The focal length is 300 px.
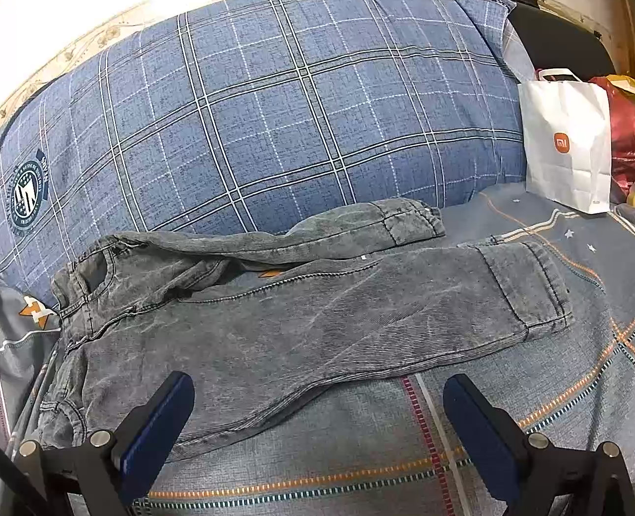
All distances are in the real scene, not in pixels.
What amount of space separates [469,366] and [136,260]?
1.545 feet

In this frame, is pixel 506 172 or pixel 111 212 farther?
pixel 506 172

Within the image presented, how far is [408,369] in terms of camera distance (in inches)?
8.43

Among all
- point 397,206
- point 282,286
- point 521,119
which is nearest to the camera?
point 282,286

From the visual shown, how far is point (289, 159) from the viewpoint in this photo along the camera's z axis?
1.417ft

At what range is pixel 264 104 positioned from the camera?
409mm

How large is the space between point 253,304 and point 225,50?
39.5 cm

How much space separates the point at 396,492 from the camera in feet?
0.498

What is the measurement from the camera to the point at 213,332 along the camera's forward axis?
305 mm

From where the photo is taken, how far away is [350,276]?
32.1cm

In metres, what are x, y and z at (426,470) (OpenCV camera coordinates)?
(0.076, 0.144, 0.159)

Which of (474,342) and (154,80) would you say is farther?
(154,80)

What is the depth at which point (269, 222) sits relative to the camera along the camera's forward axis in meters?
0.458

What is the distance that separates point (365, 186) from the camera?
45.8 cm

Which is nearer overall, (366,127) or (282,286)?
(282,286)

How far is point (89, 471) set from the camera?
44 mm

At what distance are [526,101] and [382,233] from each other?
0.389 meters

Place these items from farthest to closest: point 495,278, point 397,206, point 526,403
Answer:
point 397,206 > point 495,278 > point 526,403

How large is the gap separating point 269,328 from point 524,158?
565 millimetres

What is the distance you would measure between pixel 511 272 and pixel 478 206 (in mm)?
210

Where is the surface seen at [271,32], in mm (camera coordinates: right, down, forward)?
(-72, -367, 383)

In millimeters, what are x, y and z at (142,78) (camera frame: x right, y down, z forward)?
(-282, -301, 369)

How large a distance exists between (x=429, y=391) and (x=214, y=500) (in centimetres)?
18.9
